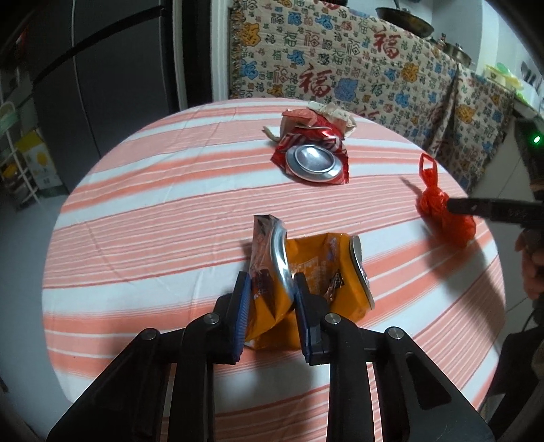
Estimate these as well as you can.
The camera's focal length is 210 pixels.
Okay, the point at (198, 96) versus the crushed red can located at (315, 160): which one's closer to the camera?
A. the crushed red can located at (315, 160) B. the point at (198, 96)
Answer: A
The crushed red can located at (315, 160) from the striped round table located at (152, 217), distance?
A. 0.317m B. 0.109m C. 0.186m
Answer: C
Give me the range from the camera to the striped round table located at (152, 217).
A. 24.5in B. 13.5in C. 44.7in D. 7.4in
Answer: D
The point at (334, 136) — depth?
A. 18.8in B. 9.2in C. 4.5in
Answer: B
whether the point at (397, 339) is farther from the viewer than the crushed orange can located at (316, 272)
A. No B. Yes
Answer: A
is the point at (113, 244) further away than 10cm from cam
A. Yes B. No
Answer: A
